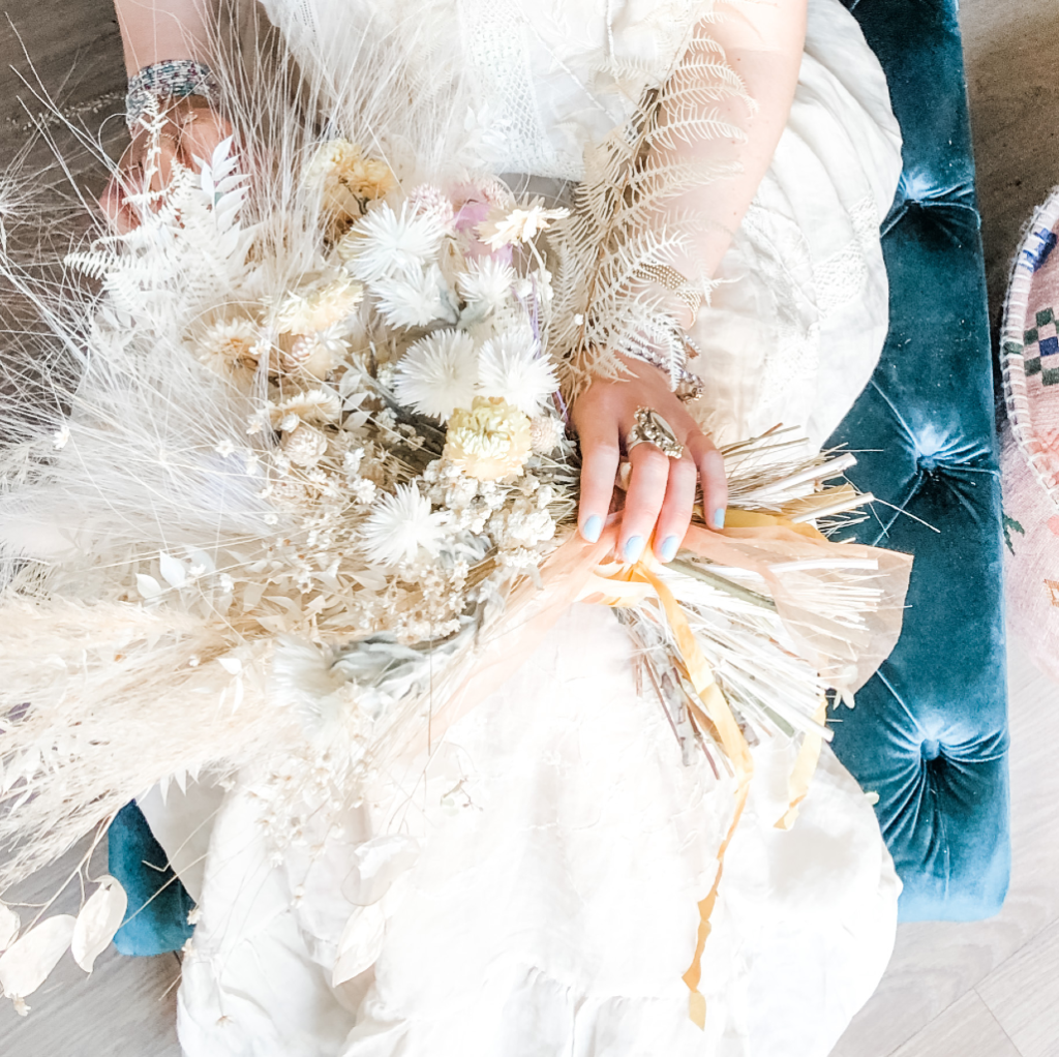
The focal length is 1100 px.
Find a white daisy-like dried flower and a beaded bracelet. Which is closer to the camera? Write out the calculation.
White daisy-like dried flower: at (390, 243), depth ~ 65.3 cm
Beaded bracelet: at (169, 85), depth ~ 92.8 cm
Comparison: 65.3 < 92.8
Closer: white daisy-like dried flower
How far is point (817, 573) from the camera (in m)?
0.818
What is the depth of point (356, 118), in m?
0.779
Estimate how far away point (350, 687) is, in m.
0.652
